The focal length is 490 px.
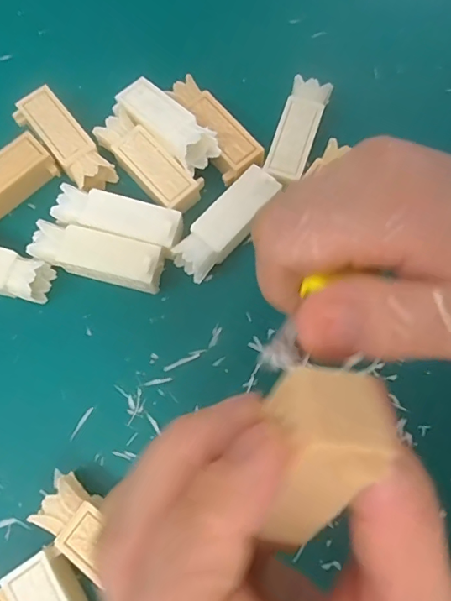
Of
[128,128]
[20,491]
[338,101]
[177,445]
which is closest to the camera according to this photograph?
[177,445]

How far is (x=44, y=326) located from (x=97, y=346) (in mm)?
28

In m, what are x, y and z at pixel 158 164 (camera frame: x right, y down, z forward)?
(-0.034, -0.069, 0.242)

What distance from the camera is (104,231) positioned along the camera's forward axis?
23.4cm

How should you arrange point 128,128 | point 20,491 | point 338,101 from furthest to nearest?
point 338,101 > point 128,128 > point 20,491

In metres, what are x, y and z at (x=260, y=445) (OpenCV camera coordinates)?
(0.007, 0.028, 0.101)

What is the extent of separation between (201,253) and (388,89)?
280 mm

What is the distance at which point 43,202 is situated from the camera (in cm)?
25.7

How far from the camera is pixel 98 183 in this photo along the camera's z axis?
0.258 m

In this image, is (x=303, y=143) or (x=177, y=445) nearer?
(x=177, y=445)

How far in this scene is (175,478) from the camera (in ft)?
0.344

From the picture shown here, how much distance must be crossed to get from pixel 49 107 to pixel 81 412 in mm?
155

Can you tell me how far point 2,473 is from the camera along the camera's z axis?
0.744ft

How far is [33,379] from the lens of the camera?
0.237 metres

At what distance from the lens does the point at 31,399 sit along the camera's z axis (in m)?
0.234

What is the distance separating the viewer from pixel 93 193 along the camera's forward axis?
0.238 meters

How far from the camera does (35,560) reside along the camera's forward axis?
0.658 feet

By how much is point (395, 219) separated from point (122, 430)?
0.158 meters

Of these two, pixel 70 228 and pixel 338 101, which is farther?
pixel 338 101

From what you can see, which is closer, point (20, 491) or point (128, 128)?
point (20, 491)

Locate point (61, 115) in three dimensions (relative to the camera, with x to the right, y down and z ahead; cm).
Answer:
(-8.5, -9.6, 24.7)

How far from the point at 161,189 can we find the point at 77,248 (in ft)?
0.162

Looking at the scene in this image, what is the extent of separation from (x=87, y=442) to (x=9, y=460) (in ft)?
0.116
